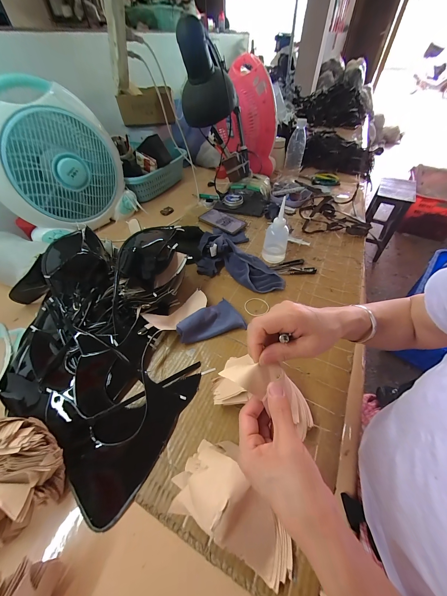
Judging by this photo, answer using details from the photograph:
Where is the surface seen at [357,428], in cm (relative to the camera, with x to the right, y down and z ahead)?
(21.6, 21.0, 35.3)

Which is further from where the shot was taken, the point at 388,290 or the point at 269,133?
the point at 388,290

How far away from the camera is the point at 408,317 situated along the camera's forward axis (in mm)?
333

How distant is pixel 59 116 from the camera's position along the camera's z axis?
558 mm

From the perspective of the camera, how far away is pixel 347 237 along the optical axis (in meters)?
0.68

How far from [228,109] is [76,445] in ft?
2.73

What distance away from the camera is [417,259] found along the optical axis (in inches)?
71.86

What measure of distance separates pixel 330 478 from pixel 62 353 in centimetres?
48.5

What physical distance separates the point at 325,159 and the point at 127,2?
3.771 feet

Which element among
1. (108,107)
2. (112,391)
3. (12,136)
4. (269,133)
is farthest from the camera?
(269,133)

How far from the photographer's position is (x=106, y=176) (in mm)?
689

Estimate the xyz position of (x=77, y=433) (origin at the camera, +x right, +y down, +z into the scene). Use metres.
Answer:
(-0.259, 0.239, 0.388)

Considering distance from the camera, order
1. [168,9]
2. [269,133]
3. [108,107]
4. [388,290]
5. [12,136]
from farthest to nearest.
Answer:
[388,290], [168,9], [269,133], [108,107], [12,136]

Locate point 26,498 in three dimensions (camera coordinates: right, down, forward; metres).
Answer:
(-0.250, 0.254, 0.277)

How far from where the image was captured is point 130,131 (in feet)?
2.72

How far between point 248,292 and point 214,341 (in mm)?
157

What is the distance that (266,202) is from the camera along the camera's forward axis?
80.6cm

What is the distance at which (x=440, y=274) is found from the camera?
0.969ft

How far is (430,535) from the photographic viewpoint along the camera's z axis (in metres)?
0.18

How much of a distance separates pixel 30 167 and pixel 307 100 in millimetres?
1948

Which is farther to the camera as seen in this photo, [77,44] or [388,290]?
[388,290]

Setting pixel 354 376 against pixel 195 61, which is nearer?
pixel 354 376

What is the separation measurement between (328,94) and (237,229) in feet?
5.47
